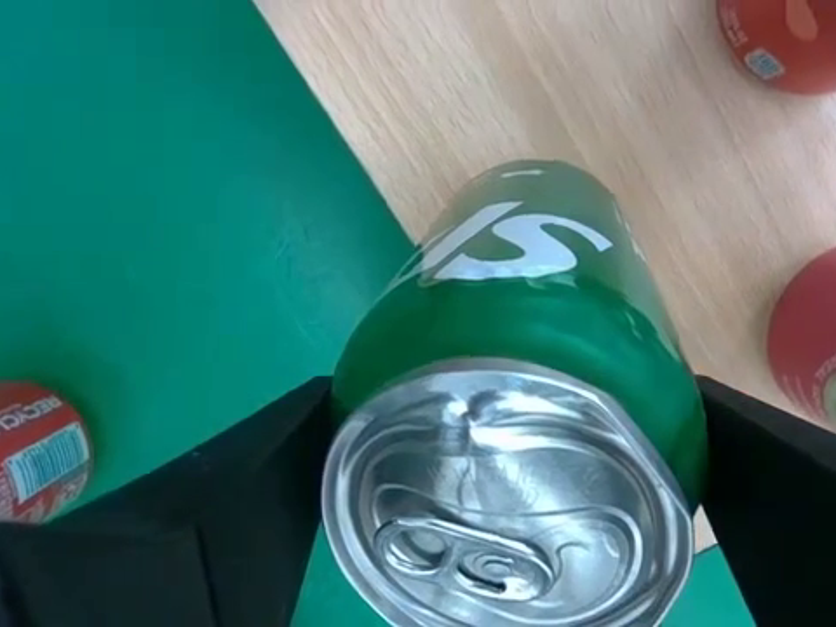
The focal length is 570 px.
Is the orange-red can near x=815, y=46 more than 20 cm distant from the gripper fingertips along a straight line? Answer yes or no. no
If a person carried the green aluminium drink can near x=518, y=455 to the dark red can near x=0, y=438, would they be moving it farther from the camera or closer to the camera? farther
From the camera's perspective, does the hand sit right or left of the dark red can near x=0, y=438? right
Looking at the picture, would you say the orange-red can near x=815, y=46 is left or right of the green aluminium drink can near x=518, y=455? right
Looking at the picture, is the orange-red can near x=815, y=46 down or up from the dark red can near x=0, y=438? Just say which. up
